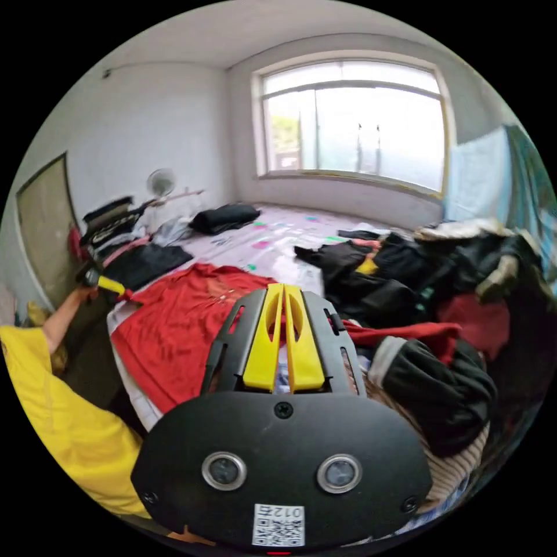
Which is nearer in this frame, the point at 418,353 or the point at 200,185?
the point at 418,353

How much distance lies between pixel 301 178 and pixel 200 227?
1621mm

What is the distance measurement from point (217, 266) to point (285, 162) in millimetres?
2371

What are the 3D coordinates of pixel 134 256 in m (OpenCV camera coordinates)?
(-1.000, -0.191, 0.851)

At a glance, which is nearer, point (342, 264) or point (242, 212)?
point (342, 264)

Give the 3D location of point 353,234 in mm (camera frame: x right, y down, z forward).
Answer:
(655, -431, 1306)

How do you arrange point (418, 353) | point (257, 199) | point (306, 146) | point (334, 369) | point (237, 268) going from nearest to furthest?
1. point (334, 369)
2. point (418, 353)
3. point (237, 268)
4. point (306, 146)
5. point (257, 199)

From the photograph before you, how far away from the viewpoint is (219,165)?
230.6 centimetres

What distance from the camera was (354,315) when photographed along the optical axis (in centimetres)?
53.0

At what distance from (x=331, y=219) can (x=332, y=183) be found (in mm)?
619

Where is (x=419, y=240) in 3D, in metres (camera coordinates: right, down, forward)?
(0.595, -0.183, 0.521)

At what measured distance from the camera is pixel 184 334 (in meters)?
0.527

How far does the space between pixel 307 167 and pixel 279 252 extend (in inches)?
77.62

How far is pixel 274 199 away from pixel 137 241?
217.3 centimetres

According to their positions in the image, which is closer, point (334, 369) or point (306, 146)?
point (334, 369)

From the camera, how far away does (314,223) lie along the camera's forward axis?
1.606 metres

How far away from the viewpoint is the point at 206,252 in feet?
3.640

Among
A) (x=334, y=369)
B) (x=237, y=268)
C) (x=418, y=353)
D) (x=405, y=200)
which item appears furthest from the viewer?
(x=405, y=200)

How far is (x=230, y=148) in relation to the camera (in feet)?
7.451

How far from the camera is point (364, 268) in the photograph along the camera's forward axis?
69.0 cm

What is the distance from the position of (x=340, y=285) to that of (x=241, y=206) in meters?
1.429

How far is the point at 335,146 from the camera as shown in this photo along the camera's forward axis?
1.728m

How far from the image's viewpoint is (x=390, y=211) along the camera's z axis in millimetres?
1644
